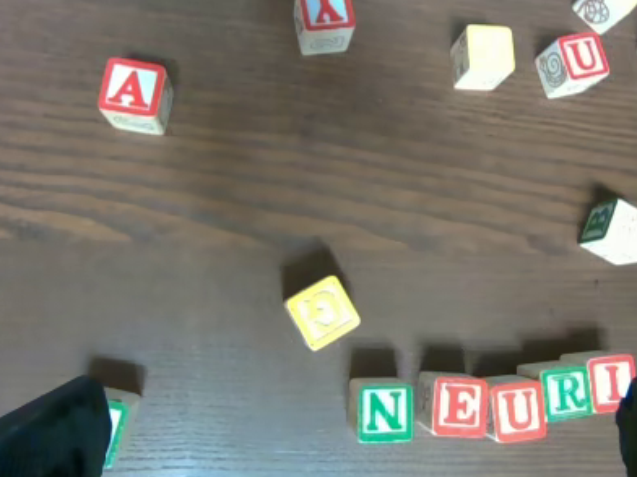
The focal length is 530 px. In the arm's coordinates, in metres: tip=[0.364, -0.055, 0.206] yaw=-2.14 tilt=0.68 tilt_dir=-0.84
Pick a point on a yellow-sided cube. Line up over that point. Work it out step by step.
Yellow-sided cube: at (320, 310)
Where the gripper would land: (277, 351)
Error right in the picture: about 0.019 m
Error up in the picture: about 0.023 m
Picture right, in the arm's axes = (cos(yaw), sin(yaw)) = (cos(-2.14), sin(-2.14)) = (-0.539, -0.842)
Picture up, in the arm's axes = (-sin(yaw), cos(yaw)) = (0.842, -0.539)
Move = error right * picture right + error up * picture up = 0.019 * (-0.539, -0.842) + 0.023 * (0.842, -0.539) = (0.009, -0.028) m
New position = tip + move = (0.364, -0.055) + (0.009, -0.028) = (0.373, -0.083) m
Distance to move = sqrt(0.009^2 + (-0.028)^2) = 0.029 m
Lined up already (within 0.02 m)? 0.029 >= 0.02, so no
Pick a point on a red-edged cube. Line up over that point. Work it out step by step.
Red-edged cube: at (137, 98)
Where the gripper would land: (277, 351)
Error right in the picture: about -0.081 m
Error up in the picture: about 0.132 m
Picture right, in the arm's axes = (cos(yaw), sin(yaw)) = (cos(-2.14), sin(-2.14)) = (-0.539, -0.842)
Picture up, in the arm's axes = (-sin(yaw), cos(yaw)) = (0.842, -0.539)
Move = error right * picture right + error up * picture up = -0.081 * (-0.539, -0.842) + 0.132 * (0.842, -0.539) = (0.155, -0.003) m
New position = tip + move = (0.364, -0.055) + (0.155, -0.003) = (0.519, -0.058) m
Distance to move = sqrt(0.155^2 + (-0.003)^2) = 0.155 m
Lined up already (within 0.02 m)? 0.155 >= 0.02, so no
